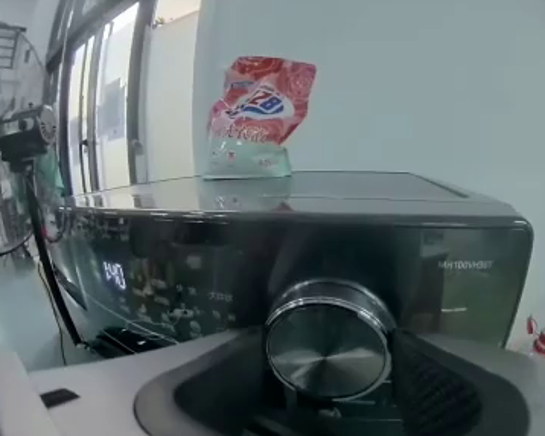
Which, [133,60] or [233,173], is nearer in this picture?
[233,173]

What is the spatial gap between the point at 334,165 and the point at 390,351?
838mm

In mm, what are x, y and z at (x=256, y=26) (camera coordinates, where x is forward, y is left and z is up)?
(860, 108, 831)

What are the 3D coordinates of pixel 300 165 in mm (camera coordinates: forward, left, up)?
(917, -109, 212)

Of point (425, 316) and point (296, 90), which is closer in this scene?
point (425, 316)

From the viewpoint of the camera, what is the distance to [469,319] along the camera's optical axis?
9.4 cm

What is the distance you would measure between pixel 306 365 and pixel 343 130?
33.67 inches

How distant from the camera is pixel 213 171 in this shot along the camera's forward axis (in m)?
0.428

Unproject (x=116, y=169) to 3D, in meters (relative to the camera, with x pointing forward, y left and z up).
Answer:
(2.048, 1.480, 0.436)

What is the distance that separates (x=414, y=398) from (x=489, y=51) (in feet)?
3.540

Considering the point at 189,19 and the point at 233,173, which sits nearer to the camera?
the point at 233,173

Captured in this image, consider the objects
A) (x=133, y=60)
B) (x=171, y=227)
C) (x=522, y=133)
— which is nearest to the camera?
(x=171, y=227)

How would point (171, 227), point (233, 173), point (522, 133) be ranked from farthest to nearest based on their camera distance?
point (522, 133) > point (233, 173) > point (171, 227)

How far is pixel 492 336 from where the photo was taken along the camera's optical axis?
0.090 meters

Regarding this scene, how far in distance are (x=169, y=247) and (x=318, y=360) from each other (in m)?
0.102

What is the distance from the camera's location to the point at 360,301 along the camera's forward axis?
0.299 feet

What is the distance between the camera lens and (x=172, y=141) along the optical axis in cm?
163.6

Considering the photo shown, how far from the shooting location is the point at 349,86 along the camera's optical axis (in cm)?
76.1

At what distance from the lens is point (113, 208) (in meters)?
0.167

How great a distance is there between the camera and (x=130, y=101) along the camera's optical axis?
5.797 feet

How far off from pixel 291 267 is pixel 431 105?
878 millimetres

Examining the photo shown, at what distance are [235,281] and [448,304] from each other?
0.365 feet

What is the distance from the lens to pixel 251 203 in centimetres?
13.4
